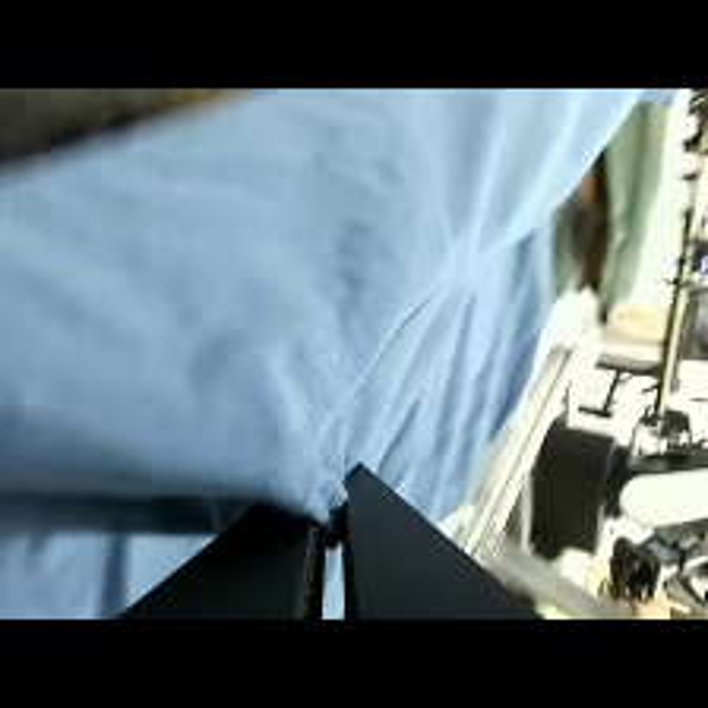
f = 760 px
- Compared with the spot at (583, 279), is the spot at (561, 472) closer to the camera?
= Yes.
- Quick one: depth of the spot at (671, 115) in inches? Just the number.
= 33.2
- Work out whether the spot at (535, 453) or the spot at (510, 554) is the more distant one.
= spot at (535, 453)
- More than 50 in between the camera and the spot at (671, 346)?
= Yes.
